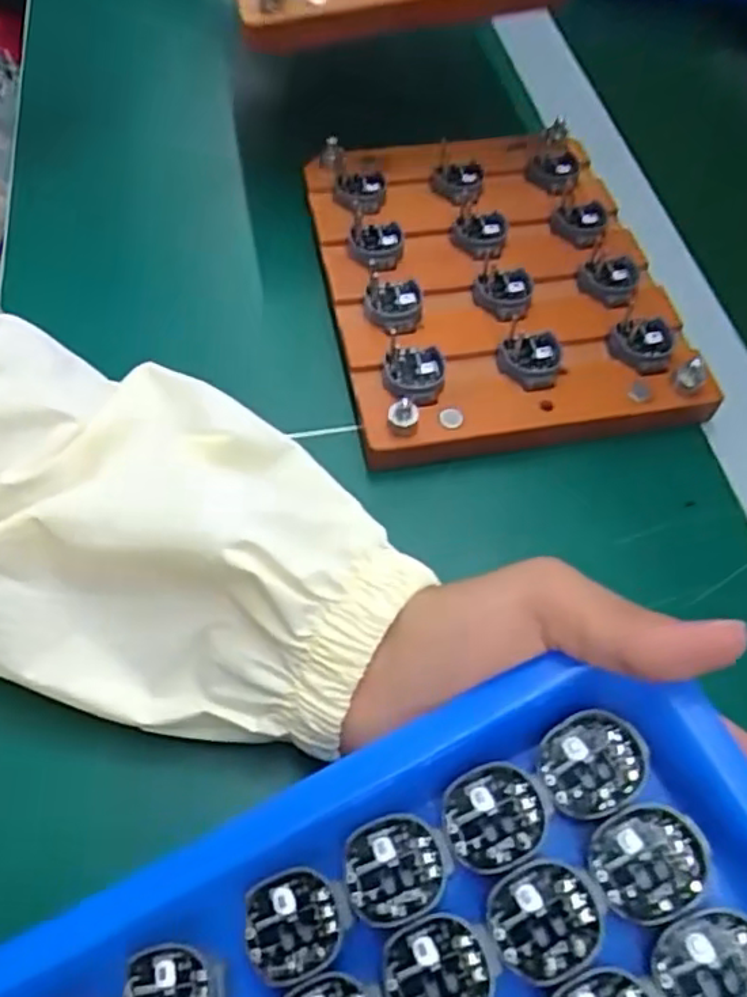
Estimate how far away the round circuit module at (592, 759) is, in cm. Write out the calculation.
Edges: (592, 709), (592, 821)
Physical size ≈ 3.0 cm
Size in pixels = 821 - 709 = 112 px
Focal length ≈ 760 px
Distance from the camera = focal length × physical size / size in pixels = 760 × 3.0 / 112 = 20.4 cm
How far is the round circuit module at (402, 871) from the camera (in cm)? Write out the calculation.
Edges: (395, 814), (395, 927)
Physical size ≈ 3.0 cm
Size in pixels = 927 - 814 = 113 px
Distance from the camera = focal length × physical size / size in pixels = 760 × 3.0 / 113 = 20.2 cm
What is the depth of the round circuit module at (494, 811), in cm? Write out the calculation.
Edges: (494, 762), (494, 875)
Physical size ≈ 3.0 cm
Size in pixels = 875 - 762 = 113 px
Distance from the camera = focal length × physical size / size in pixels = 760 × 3.0 / 113 = 20.2 cm
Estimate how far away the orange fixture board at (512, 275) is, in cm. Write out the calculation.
Edges: (361, 438), (719, 385)
Physical size ≈ 16.7 cm
Size in pixels = √((719 - 361)² + (438 - 385)²) = 362 px
Distance from the camera = focal length × physical size / size in pixels = 760 × 16.7 / 362 = 35.1 cm
